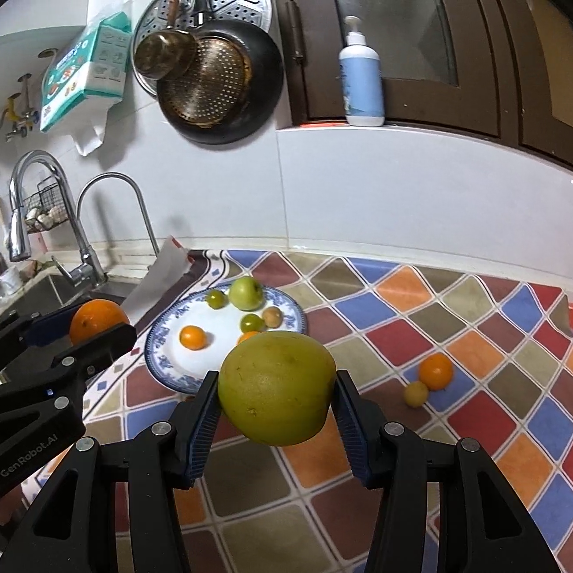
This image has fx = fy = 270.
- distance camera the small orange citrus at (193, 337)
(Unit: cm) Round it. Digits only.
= 33
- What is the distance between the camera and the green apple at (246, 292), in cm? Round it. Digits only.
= 38
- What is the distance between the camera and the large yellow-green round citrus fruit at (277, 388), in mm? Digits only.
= 90
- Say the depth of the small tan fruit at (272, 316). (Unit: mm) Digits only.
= 352
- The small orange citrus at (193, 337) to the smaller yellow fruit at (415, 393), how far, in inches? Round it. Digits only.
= 10
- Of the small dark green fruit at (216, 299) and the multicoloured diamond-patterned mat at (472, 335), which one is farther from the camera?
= small dark green fruit
